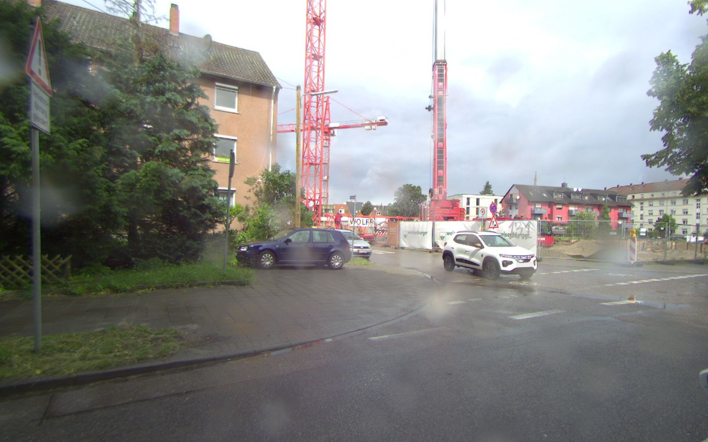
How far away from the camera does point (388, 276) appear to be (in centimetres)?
1143

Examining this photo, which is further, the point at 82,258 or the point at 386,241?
the point at 386,241

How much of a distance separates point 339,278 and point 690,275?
12837 millimetres

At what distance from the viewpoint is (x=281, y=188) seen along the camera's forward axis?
1956cm

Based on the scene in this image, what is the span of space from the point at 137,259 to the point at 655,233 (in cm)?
2225

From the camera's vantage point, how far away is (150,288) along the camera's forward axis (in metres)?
7.94

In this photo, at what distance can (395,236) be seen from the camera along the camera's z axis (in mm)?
27228

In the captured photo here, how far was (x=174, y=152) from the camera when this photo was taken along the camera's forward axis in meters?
10.9

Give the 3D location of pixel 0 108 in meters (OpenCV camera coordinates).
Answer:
(-7.41, -2.26, 7.90)

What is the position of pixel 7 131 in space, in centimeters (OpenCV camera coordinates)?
(-605, -150, 657)

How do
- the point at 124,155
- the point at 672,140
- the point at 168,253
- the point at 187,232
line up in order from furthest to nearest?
the point at 672,140 → the point at 187,232 → the point at 168,253 → the point at 124,155

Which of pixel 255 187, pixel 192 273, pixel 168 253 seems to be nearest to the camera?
pixel 192 273

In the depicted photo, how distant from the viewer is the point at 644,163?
24556mm

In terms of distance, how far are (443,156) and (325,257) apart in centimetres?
2395

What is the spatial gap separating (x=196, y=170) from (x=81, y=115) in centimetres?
313

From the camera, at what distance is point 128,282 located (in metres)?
7.70

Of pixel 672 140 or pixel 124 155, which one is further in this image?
pixel 672 140

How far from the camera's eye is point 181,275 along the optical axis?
832cm

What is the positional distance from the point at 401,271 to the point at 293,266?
3704 mm

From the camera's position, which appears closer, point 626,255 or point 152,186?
point 152,186

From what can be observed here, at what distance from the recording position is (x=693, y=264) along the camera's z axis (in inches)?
639

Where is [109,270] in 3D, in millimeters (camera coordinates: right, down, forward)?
(-6070, 1196, 9307)

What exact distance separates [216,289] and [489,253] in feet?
27.6
